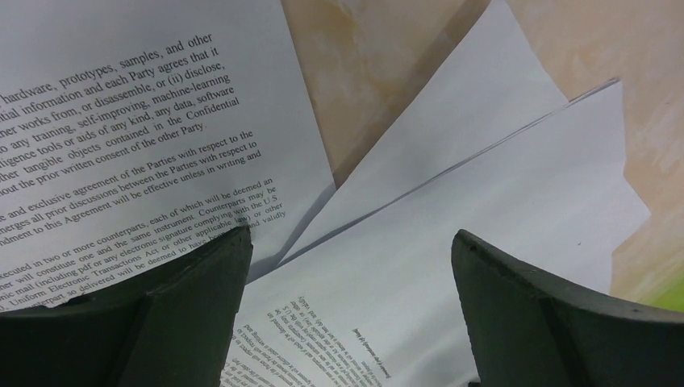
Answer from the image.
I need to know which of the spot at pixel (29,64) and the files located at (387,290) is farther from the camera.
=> the files located at (387,290)
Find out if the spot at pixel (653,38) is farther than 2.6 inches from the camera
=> yes
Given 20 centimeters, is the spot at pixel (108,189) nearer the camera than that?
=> yes
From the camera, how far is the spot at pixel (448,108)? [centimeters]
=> 14.8 centimeters
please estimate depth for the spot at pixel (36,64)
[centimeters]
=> 10.2 centimeters
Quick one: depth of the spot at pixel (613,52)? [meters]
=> 0.159 meters
